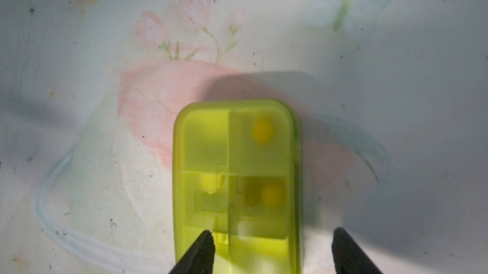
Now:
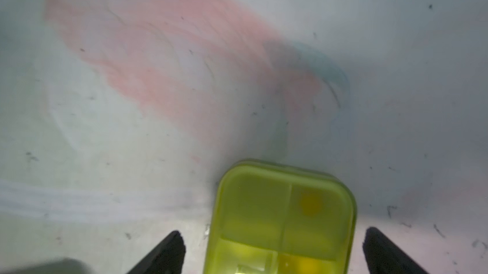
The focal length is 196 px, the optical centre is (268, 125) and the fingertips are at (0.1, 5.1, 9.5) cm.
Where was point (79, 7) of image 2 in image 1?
[140, 102]
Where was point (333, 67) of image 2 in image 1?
[367, 140]
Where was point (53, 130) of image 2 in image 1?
[126, 201]
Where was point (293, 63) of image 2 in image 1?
[322, 136]
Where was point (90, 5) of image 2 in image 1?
[147, 100]
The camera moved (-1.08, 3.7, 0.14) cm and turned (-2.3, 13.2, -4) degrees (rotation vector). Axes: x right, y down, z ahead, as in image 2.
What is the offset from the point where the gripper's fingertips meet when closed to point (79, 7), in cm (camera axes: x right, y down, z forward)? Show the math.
In image 1: (140, 102)
Lens distortion: small, but non-square pixels can throw off triangulation
Depth ~ 11.6 cm
Right of the camera ~ -11.2 cm
Down from the camera ~ -6.6 cm
Offset = (right, down, depth) - fingertips = (-11.2, -6.6, 11.6) - (0.1, 5.1, 9.5) = (-11.3, -11.7, 2.1) cm
Between the fingers? no
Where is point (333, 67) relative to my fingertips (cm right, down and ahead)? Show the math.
In image 1: (367, 140)
Lens distortion: small
Corrected for the turn = (367, 140) rotated by (2.3, -13.2, 4) degrees = (314, 136)
Shift in y = 136 - 67 = 69 px
Pixels from centre = 136 - 125 = 11 px
Depth = (focal length * move down - pixels from centre * move ahead) / shift = (196 * 3.7 - 11 * 0.14) / 69 = (725.2 - 1.54) / 69 = 723.66 / 69 = 10.5 cm
Right of the camera ~ 3.5 cm
Down from the camera ~ -2.9 cm
Offset = (right, down, depth) - fingertips = (3.5, -2.9, 10.5) - (0.1, 5.1, 9.5) = (3.4, -8.0, 1.0) cm
Between the fingers? no
